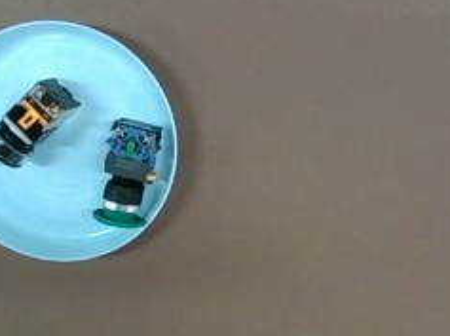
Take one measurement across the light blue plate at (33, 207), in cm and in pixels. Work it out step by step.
Real size: about 18.4 cm
Opposite edges: (56, 21), (56, 261)
Size in the image = 261 - 21 = 240 px
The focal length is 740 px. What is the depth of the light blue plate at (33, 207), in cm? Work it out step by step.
Depth = focal length * real size / size in the image = 740 * 18.4 / 240 = 56.7 cm
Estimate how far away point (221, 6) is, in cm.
54.9
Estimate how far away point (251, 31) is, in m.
0.551
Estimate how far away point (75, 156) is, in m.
0.570
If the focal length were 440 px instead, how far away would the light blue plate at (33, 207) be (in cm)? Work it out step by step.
Depth = focal length * real size / size in the image = 440 * 18.4 / 240 = 33.7 cm
